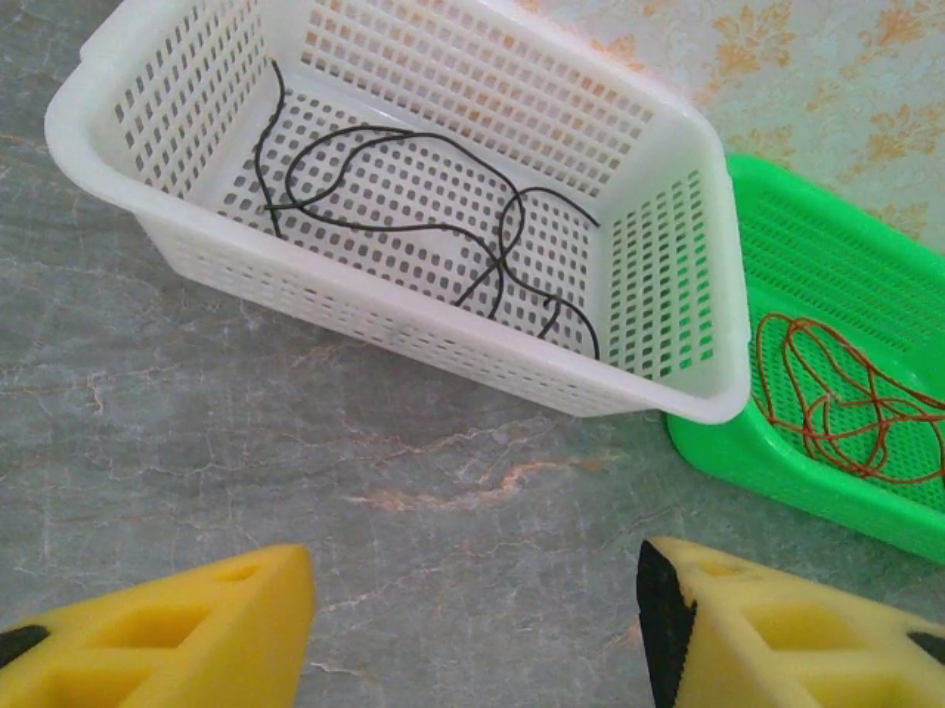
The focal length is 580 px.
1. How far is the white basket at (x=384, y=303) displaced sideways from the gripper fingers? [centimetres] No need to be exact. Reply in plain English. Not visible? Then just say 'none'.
4 cm to the left.
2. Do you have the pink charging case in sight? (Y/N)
N.
